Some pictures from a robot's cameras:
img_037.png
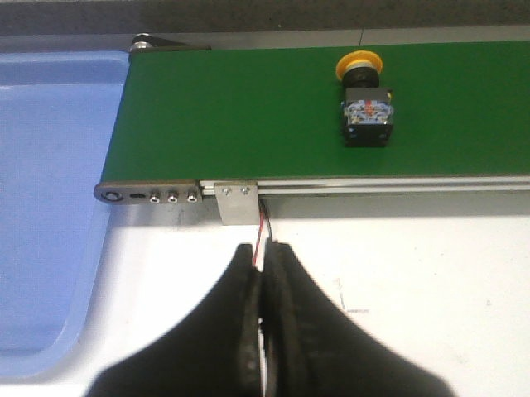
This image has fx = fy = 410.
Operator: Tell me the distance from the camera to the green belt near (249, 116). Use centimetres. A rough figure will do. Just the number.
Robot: 34
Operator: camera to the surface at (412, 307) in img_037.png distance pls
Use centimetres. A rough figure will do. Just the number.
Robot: 32
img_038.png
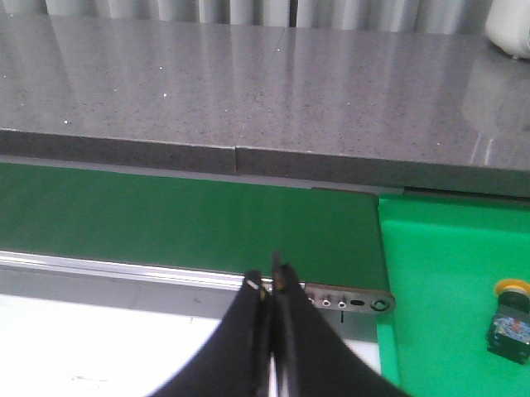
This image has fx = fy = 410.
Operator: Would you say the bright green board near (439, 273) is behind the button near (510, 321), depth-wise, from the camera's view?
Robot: Yes.
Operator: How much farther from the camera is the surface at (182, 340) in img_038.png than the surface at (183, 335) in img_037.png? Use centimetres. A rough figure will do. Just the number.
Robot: 33
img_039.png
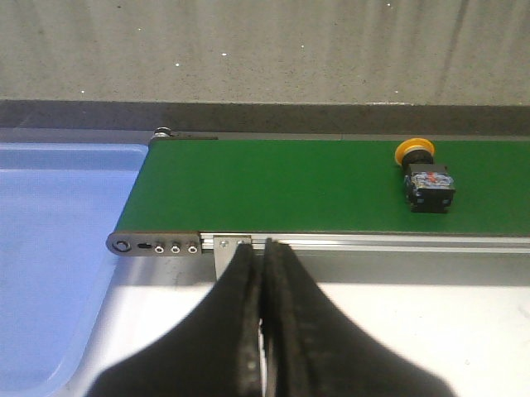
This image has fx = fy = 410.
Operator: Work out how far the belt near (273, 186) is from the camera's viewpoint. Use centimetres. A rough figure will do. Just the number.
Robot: 40
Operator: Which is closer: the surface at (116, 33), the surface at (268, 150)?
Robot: surface at (268, 150)
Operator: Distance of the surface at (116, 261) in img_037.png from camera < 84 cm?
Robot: Yes.
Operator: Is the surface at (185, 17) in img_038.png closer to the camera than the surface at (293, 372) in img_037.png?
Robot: No.
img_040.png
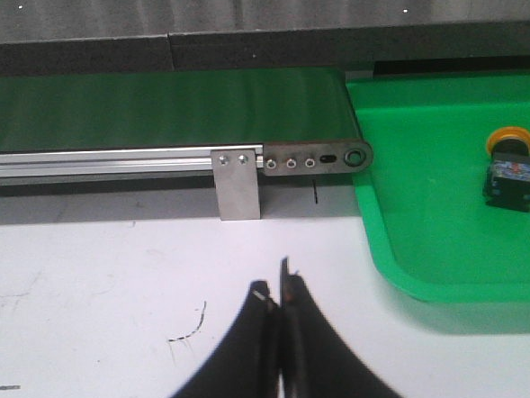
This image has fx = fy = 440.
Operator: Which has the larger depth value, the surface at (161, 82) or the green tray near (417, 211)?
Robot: surface at (161, 82)
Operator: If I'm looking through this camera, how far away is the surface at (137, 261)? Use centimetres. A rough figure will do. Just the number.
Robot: 33
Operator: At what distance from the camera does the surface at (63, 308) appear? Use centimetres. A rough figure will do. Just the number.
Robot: 30
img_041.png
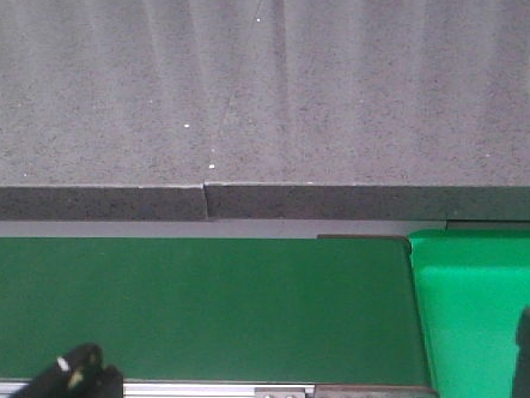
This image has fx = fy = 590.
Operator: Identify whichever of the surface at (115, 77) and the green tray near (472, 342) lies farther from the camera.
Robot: surface at (115, 77)
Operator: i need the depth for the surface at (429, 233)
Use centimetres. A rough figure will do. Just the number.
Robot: 55
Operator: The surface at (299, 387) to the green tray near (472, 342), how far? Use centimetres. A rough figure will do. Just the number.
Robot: 18
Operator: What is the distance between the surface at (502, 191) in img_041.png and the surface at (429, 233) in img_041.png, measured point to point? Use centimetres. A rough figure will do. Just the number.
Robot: 8
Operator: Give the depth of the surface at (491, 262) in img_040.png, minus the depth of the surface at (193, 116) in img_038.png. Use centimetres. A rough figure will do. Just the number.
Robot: -28
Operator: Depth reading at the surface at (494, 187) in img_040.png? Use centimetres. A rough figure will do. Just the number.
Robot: 35
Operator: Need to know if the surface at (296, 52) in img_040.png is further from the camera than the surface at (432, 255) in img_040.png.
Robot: Yes.
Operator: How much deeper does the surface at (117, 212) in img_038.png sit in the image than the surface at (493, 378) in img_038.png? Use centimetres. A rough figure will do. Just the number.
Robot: 8
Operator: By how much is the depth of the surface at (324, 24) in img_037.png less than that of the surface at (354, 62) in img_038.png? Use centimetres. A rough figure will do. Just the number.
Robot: 40
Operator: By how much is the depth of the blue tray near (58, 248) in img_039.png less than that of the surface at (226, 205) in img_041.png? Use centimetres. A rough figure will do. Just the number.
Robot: 11
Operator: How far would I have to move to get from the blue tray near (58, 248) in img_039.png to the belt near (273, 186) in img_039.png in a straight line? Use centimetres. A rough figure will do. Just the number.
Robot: 24
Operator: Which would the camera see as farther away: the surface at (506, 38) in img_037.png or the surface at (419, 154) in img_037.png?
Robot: surface at (506, 38) in img_037.png
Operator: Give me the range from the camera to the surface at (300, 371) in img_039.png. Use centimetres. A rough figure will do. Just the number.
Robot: 7
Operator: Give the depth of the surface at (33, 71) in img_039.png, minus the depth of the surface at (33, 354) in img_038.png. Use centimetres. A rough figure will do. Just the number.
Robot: 18
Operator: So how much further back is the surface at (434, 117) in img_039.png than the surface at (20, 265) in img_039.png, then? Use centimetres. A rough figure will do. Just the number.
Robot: 8
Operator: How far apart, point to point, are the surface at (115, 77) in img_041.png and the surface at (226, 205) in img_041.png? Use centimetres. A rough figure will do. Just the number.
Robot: 28
